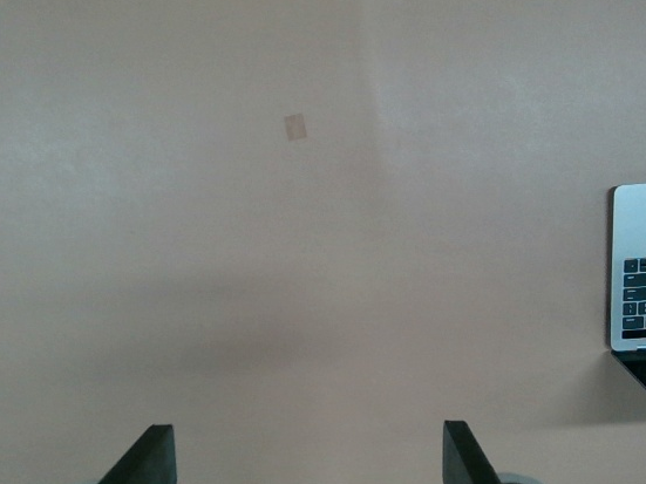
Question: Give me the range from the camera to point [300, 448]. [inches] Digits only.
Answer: 24.0

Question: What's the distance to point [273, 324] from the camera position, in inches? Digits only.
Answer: 23.3

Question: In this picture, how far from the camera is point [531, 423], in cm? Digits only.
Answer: 58.0

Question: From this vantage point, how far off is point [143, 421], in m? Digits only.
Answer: 0.623

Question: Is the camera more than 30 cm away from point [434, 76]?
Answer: yes

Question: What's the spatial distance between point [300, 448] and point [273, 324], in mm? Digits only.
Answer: 178

